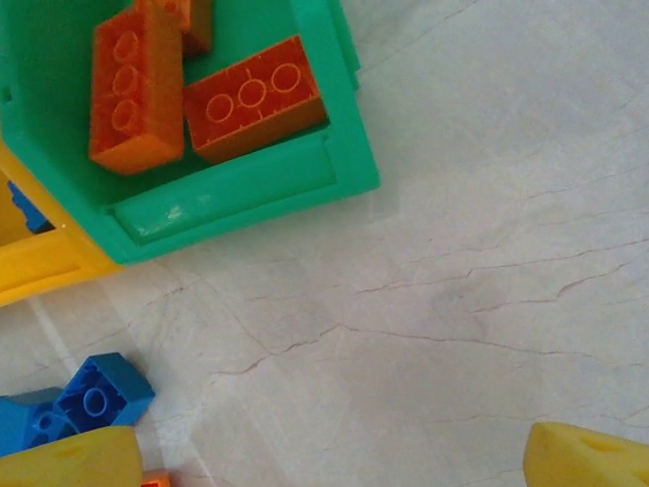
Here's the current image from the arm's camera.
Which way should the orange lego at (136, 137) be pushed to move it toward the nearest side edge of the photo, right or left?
left
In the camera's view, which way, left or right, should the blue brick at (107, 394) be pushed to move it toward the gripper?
right
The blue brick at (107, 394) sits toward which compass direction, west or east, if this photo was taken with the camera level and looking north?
west
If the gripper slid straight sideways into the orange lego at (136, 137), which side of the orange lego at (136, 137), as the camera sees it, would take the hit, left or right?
right
